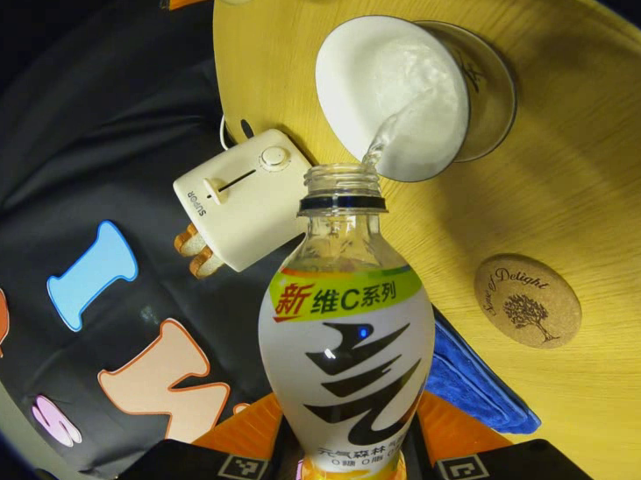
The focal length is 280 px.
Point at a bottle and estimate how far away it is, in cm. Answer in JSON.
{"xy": [344, 323], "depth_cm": 7.5}
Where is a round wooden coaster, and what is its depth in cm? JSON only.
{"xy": [523, 295], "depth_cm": 18.6}
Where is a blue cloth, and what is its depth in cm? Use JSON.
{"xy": [465, 383], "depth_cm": 34.4}
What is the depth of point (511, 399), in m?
0.291
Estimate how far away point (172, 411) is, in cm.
45.2
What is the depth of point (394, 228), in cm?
28.9
